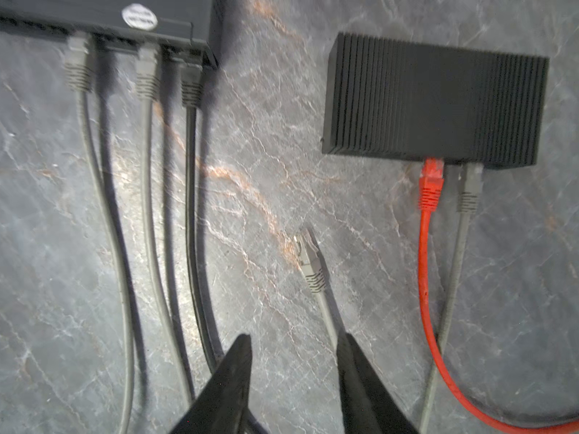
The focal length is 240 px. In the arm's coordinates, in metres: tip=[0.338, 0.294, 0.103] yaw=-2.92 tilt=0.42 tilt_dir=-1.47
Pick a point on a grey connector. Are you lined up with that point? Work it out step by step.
Grey connector: pixel (79, 62)
Where the gripper would land: (284, 272)
Offset right in the image ≈ -0.130 m
Offset up in the image ≈ 0.134 m
Image right, in the arm's axes = (cos(yaw), sin(yaw)) = (cos(-2.92), sin(-2.92)) = (-0.976, -0.220)
Image up, in the arm's axes = (-sin(yaw), cos(yaw)) = (0.220, -0.976)
Move = offset right * image right + offset up * image up = -0.130 * (-0.976, -0.220) + 0.134 * (0.220, -0.976) = (0.156, -0.102) m
New position = tip + move = (0.338, 0.294) + (0.156, -0.102) = (0.494, 0.192) m
Length of the move = sqrt(0.156^2 + (-0.102)^2) = 0.186 m
Lined up (within 0.02 m)? 0.186 >= 0.02, so no
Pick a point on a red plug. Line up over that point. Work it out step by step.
Red plug: pixel (431, 181)
Where the gripper would land: (284, 272)
Offset right in the image ≈ 0.101 m
Offset up in the image ≈ 0.063 m
Image right, in the arm's axes = (cos(yaw), sin(yaw)) = (cos(-2.92), sin(-2.92)) = (-0.976, -0.220)
Image up, in the arm's axes = (-sin(yaw), cos(yaw)) = (0.220, -0.976)
Move = offset right * image right + offset up * image up = 0.101 * (-0.976, -0.220) + 0.063 * (0.220, -0.976) = (-0.085, -0.084) m
New position = tip + move = (0.338, 0.294) + (-0.085, -0.084) = (0.253, 0.210) m
Length of the move = sqrt((-0.085)^2 + (-0.084)^2) = 0.120 m
Already lined up (within 0.02 m)? 0.120 >= 0.02, so no
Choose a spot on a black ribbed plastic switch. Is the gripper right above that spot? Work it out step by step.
Black ribbed plastic switch: pixel (419, 101)
Where the gripper would land: (284, 272)
Offset right in the image ≈ 0.086 m
Offset up in the image ≈ 0.111 m
Image right, in the arm's axes = (cos(yaw), sin(yaw)) = (cos(-2.92), sin(-2.92)) = (-0.976, -0.220)
Image up, in the arm's axes = (-sin(yaw), cos(yaw)) = (0.220, -0.976)
Move = offset right * image right + offset up * image up = 0.086 * (-0.976, -0.220) + 0.111 * (0.220, -0.976) = (-0.060, -0.127) m
New position = tip + move = (0.338, 0.294) + (-0.060, -0.127) = (0.278, 0.167) m
Length of the move = sqrt((-0.060)^2 + (-0.127)^2) = 0.140 m
Lined up (within 0.02 m)? 0.140 >= 0.02, so no
